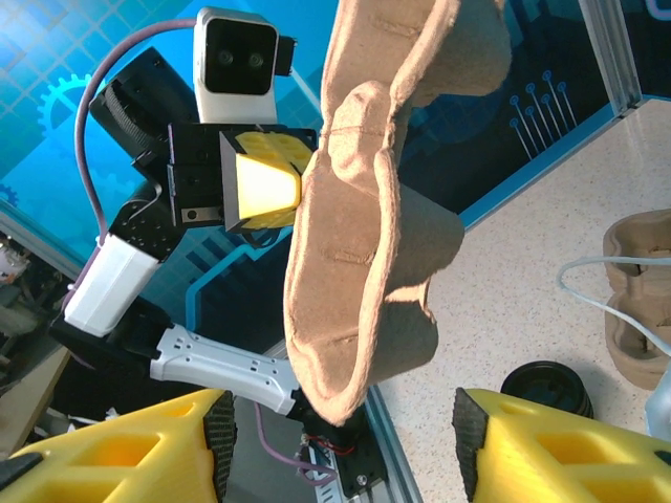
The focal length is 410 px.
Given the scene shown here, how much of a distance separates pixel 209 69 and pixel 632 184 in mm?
685

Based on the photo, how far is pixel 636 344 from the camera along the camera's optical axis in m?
0.44

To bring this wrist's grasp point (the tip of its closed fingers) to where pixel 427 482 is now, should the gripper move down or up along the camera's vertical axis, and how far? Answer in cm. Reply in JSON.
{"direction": "down", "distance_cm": 26.0}

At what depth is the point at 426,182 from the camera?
2.723 ft

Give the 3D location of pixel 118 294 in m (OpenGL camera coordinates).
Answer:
(-0.232, -0.042, -0.435)

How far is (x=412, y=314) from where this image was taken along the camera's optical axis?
0.14 m

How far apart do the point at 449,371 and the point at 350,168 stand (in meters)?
0.55

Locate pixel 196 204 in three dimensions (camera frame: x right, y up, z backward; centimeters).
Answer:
(-9.0, 3.2, -26.1)

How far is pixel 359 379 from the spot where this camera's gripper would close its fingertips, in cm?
4.0

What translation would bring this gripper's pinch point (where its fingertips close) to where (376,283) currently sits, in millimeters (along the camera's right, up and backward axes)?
(11, 26, -32)

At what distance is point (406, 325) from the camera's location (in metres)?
0.14

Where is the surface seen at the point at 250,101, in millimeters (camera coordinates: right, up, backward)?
(-54, 96, -254)

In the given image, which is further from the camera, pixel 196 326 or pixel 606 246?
pixel 196 326

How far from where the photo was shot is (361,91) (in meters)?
0.14

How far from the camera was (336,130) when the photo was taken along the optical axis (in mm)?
154

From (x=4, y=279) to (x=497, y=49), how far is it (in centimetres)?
316.8

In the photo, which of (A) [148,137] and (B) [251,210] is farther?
(A) [148,137]

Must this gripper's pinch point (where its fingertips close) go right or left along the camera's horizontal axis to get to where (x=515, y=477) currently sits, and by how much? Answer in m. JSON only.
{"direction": "right", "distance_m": 0.026}

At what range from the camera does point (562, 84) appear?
2.588ft

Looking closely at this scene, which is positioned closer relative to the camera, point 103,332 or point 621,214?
point 103,332

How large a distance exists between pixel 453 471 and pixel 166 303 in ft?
2.04

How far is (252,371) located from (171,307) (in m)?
0.38

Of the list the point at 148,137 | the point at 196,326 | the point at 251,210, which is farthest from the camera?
the point at 196,326

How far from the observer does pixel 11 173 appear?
68.3 cm

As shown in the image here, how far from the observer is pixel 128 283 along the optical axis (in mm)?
420

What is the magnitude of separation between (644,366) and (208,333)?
2.526ft

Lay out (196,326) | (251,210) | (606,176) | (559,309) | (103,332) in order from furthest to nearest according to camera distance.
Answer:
(196,326)
(606,176)
(559,309)
(103,332)
(251,210)
